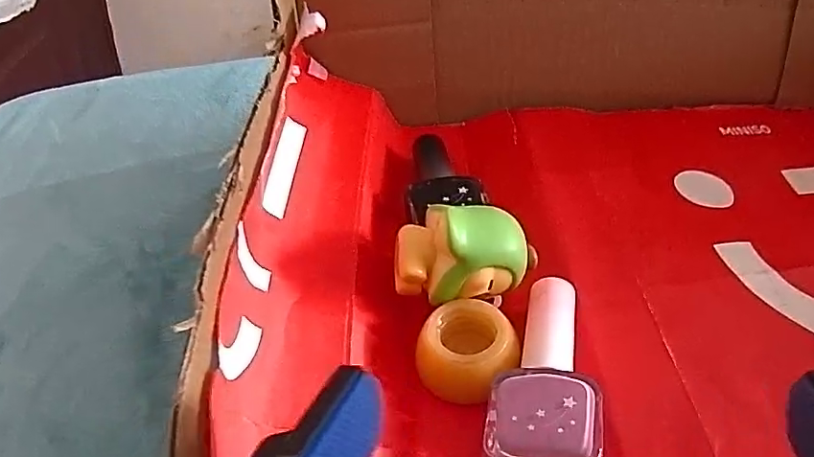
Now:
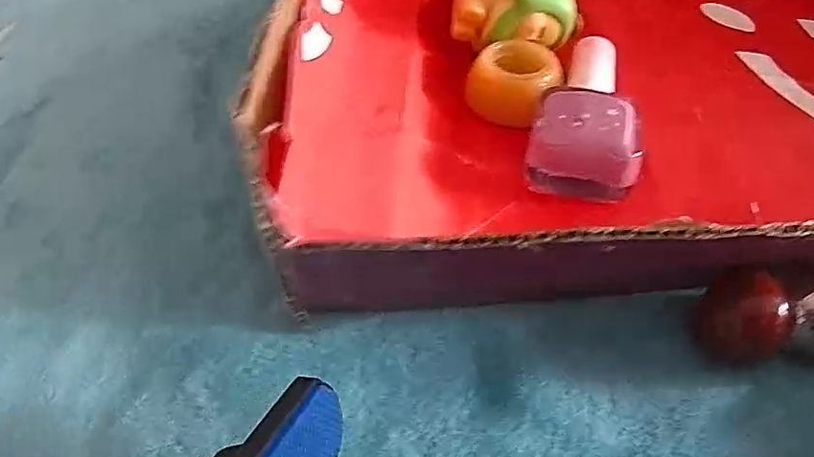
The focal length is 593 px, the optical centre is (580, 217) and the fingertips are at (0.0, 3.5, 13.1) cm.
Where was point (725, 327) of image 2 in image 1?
out of view
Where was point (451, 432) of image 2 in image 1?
out of view
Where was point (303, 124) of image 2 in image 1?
out of view
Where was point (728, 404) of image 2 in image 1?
out of view
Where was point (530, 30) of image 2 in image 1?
[478, 286]
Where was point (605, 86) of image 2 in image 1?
[563, 355]
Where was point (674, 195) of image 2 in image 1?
out of view
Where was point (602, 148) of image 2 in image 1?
[560, 453]
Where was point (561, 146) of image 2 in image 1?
[517, 451]
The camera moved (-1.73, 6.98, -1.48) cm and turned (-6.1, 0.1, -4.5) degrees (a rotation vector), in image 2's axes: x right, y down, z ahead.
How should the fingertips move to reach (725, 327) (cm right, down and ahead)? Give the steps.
Same point in image 1: out of view, so can't triangulate
Estimated depth ~ 14.9 cm
Right of the camera ~ 3.8 cm
Down from the camera ~ 2.9 cm
Offset = (right, down, depth) - fingertips = (3.8, 2.9, 14.9) - (0.0, 3.5, 13.1) = (3.8, -0.6, 1.8) cm
Between the fingers? no
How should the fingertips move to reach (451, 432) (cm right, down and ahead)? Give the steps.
Same point in image 1: out of view, so can't triangulate
Estimated depth ~ 13.0 cm
Right of the camera ~ -3.0 cm
Down from the camera ~ 5.0 cm
Offset = (right, down, depth) - fingertips = (-3.0, 5.0, 13.0) - (0.0, 3.5, 13.1) = (-3.0, 1.5, -0.1) cm
Between the fingers? maybe
